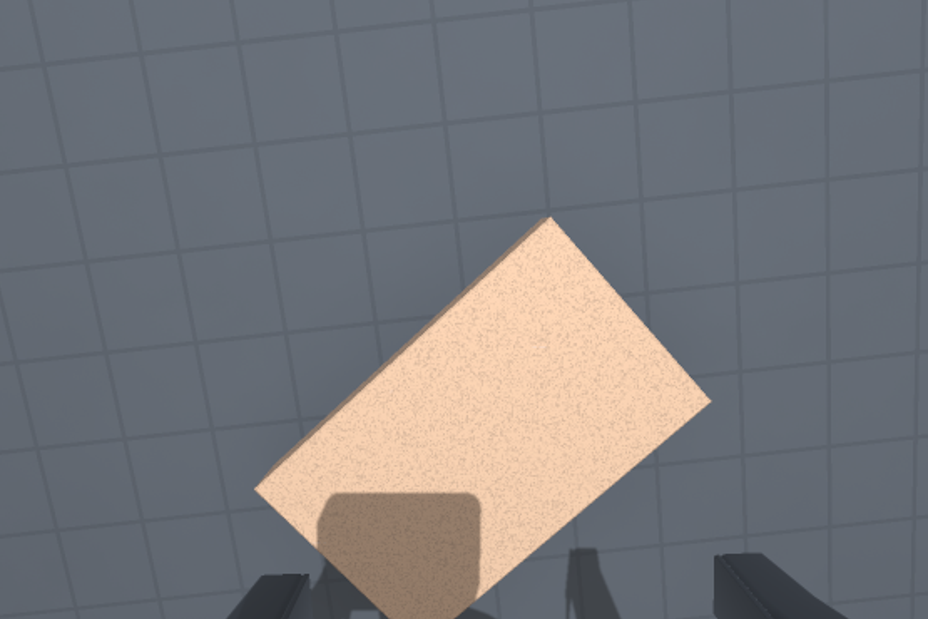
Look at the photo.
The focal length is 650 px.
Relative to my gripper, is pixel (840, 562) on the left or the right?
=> right
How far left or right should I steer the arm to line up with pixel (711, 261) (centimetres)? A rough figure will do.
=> 9 centimetres to the right
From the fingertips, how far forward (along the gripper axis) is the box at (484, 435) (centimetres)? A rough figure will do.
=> 12 centimetres
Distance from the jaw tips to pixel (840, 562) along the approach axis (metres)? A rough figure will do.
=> 0.15 metres
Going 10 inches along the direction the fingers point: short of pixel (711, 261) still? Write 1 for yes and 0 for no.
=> 0
